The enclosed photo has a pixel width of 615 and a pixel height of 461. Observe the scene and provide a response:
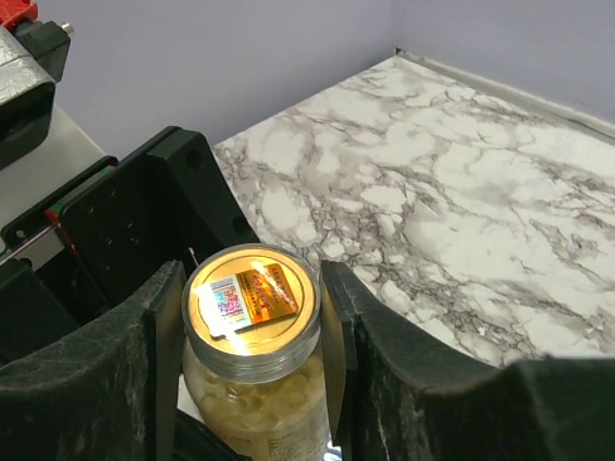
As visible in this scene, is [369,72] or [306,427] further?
[369,72]

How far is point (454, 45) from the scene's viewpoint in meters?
0.78

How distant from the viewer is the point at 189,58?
68.2 cm

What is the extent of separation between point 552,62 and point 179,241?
0.62 meters

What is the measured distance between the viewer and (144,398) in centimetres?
7.7

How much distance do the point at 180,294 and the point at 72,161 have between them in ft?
0.30

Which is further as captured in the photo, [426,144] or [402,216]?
[426,144]

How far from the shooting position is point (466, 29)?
737mm

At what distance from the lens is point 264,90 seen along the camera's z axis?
781 millimetres

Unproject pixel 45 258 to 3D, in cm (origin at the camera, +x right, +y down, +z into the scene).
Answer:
(-9.0, 1.0, 16.5)

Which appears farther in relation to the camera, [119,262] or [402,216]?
[402,216]

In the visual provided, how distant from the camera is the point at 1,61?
0.413ft

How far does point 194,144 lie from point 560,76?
62.0 centimetres

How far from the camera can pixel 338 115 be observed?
73.5 centimetres

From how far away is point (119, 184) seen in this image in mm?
175

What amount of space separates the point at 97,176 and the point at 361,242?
1.301 feet

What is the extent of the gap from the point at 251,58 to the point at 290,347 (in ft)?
2.23

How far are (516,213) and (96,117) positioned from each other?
53.6 centimetres

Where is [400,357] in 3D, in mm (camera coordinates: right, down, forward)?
(14, 20, 79)

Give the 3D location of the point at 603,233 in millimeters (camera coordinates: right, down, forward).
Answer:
(291, 3, 505)

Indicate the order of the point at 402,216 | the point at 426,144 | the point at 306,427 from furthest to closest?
1. the point at 426,144
2. the point at 402,216
3. the point at 306,427

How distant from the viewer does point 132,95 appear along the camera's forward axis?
66.2 cm

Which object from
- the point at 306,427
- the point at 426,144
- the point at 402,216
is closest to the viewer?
the point at 306,427
